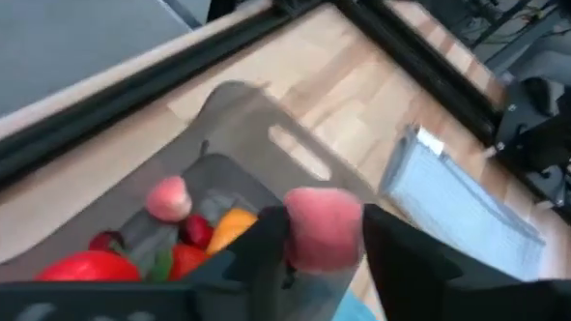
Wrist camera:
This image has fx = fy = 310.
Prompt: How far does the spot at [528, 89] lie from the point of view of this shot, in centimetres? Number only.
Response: 49.7

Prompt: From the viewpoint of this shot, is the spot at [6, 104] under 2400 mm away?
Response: yes

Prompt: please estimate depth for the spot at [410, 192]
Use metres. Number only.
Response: 0.314

